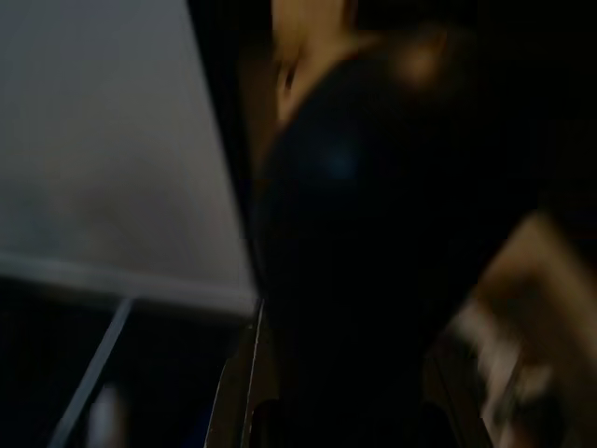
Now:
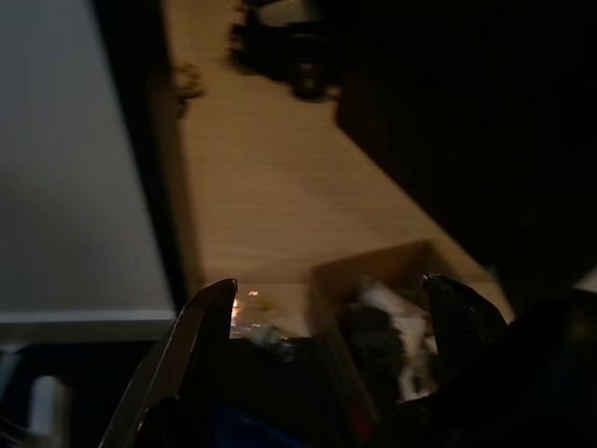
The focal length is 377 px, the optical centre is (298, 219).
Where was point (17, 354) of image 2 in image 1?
[126, 309]
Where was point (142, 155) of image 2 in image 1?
[234, 170]
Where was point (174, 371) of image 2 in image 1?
on the gripper
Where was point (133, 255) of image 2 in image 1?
[223, 249]
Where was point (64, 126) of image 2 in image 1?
[164, 140]
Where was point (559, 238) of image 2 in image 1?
out of view
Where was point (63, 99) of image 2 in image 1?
[164, 117]
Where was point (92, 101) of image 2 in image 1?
[190, 120]
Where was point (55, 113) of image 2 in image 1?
[156, 129]
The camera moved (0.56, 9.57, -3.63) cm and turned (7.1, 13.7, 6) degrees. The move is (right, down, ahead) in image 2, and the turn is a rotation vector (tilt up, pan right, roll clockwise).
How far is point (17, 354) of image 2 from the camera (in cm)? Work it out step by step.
Same point in image 1: (126, 309)
Lens distortion: small
With the camera's turn undone = (126, 309) rotated by (-7.1, -13.7, -6) degrees = (5, 406)
Shift in y = 406 - 354 = 52 px
Pixels from centre = 406 - 219 = 187 px
Depth = (focal length * move down - pixels from centre * move ahead) / shift = (377 * 9.57 - 187 * (-3.63)) / 52 = (3607.89 - (-678.81)) / 52 = 4286.7 / 52 = 82.4 cm
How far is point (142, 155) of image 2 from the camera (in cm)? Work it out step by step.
Same point in image 1: (234, 170)
Lens distortion: small
With the camera's turn undone = (234, 170) rotated by (-7.1, -13.7, -6) degrees = (134, 228)
Shift in y = 228 - 155 = 73 px
Pixels from centre = 228 - 219 = 9 px
Depth = (focal length * move down - pixels from centre * move ahead) / shift = (377 * 9.57 - 9 * (-3.63)) / 73 = (3607.89 - (-32.67)) / 73 = 3640.56 / 73 = 49.9 cm
